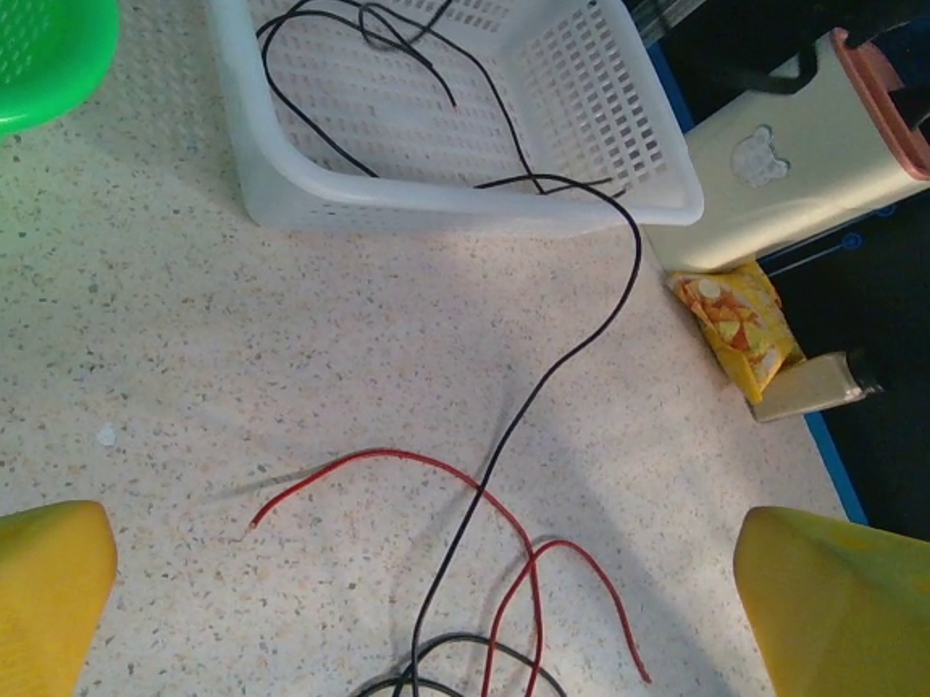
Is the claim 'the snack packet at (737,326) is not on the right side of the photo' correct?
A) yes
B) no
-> B)
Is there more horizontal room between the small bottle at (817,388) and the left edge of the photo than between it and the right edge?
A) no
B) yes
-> B)
